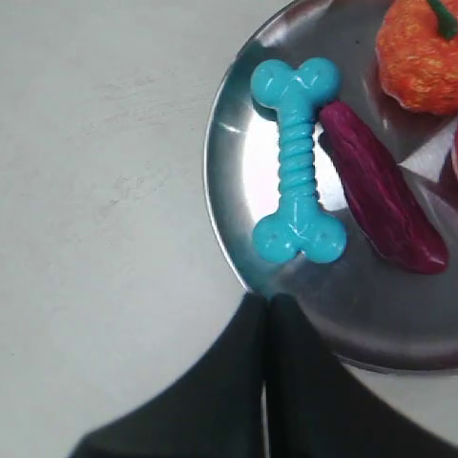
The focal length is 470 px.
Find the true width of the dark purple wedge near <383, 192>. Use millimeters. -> 37 mm
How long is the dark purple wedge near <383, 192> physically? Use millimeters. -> 119 mm
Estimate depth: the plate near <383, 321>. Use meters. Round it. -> 0.30 m
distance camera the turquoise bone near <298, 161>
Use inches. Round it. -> 12 in
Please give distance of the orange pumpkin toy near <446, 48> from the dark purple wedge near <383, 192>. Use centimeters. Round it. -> 9 cm
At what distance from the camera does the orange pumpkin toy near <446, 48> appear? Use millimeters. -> 274 mm
